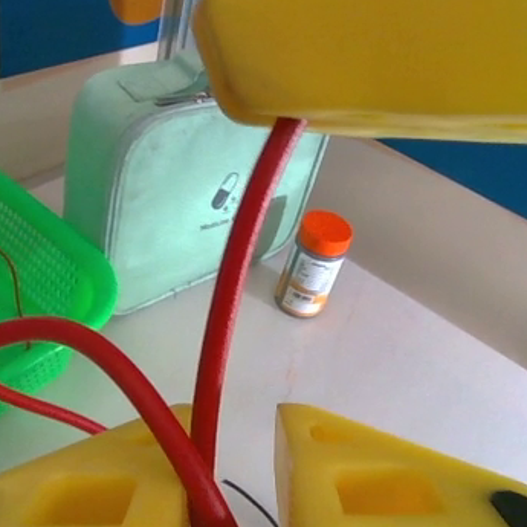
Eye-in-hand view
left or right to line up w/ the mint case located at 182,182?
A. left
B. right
A.
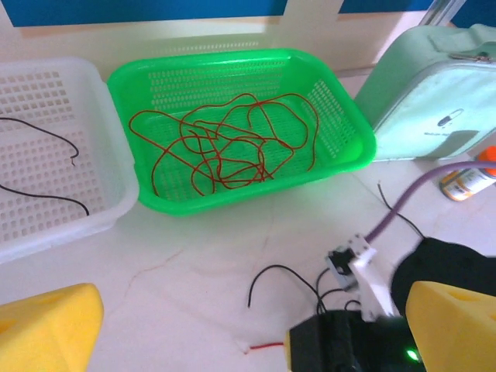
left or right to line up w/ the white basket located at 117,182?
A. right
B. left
B.
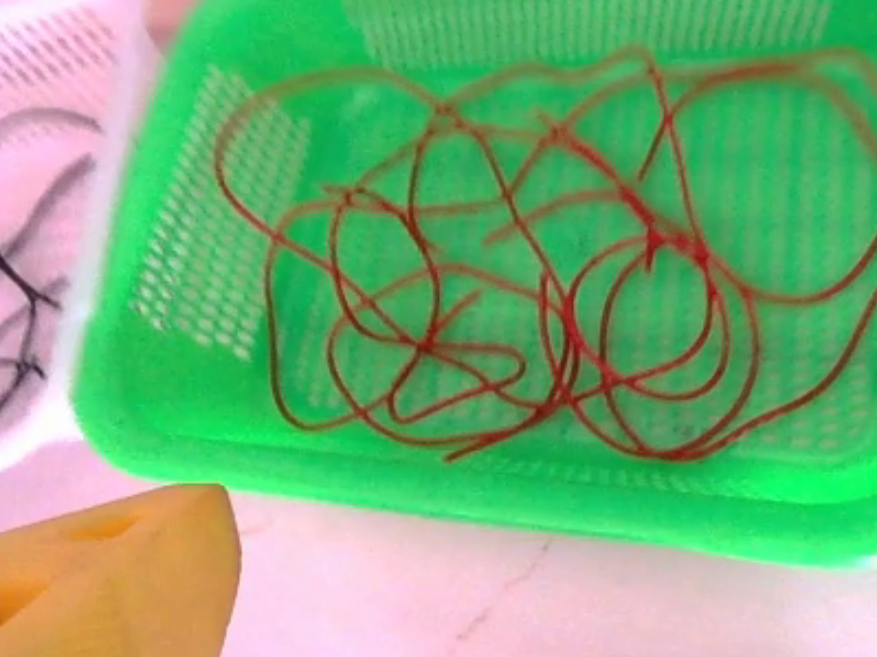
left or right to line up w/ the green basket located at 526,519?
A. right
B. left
B.
